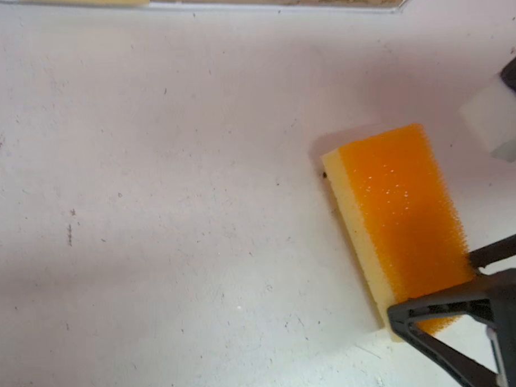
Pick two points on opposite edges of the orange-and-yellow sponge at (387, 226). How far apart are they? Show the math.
Physical span ≈ 6.9 cm
Endpoints: (351, 241), (451, 202)
Span in the image = √((451 - 351)² + (241 - 202)²) = 107 px
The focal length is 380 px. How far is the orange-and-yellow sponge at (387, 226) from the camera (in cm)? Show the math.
Distance from the camera = focal length × physical span / span in the image = 380 × 6.9 / 107 = 24.5 cm
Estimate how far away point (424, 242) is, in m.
0.224
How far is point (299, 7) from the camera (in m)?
0.272
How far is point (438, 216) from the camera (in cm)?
22.9
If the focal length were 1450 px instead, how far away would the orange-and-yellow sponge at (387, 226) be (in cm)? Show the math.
Distance from the camera = focal length × physical span / span in the image = 1450 × 6.9 / 107 = 93.5 cm
